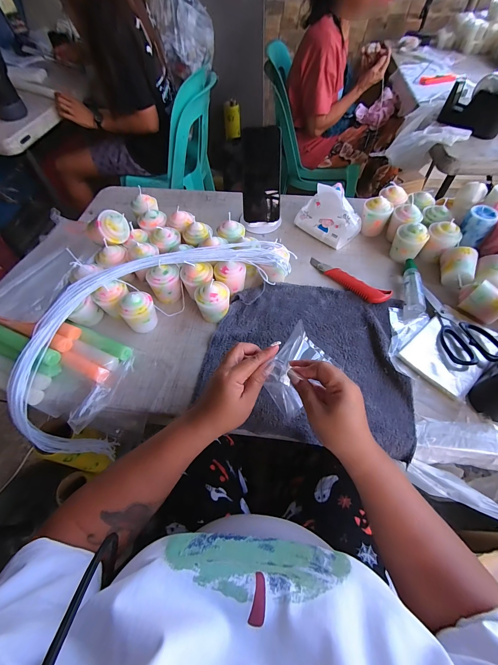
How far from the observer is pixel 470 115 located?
845mm

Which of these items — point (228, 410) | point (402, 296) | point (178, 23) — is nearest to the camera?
point (228, 410)

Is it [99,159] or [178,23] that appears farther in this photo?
[178,23]

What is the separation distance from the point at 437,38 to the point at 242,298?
1.848 metres

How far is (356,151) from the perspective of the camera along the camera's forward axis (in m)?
1.241

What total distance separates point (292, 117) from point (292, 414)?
50.09 inches

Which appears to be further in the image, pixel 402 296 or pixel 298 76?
pixel 298 76

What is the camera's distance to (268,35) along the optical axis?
4.990 ft

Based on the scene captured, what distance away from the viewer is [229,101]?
169.8 centimetres

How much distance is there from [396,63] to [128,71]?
1.157 meters

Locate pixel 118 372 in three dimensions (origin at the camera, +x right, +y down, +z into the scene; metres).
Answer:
(-0.208, 0.063, 0.444)

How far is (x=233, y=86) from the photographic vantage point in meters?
1.679

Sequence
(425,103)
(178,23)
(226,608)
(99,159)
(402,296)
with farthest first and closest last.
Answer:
1. (178,23)
2. (99,159)
3. (425,103)
4. (402,296)
5. (226,608)

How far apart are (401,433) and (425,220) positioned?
437 millimetres

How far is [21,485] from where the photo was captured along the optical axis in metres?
1.078

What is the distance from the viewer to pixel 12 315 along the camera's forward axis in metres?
0.465

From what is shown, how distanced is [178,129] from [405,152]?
838mm

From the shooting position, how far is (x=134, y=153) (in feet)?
3.957

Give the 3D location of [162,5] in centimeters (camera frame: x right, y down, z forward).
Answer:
(-43.3, -164.5, 140.1)

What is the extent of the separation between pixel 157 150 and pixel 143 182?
180 mm

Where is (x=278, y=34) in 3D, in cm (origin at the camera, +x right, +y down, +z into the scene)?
(16.0, -162.1, 151.8)

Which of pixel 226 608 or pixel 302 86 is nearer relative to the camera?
pixel 226 608

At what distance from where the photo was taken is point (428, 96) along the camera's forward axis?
1.030 meters
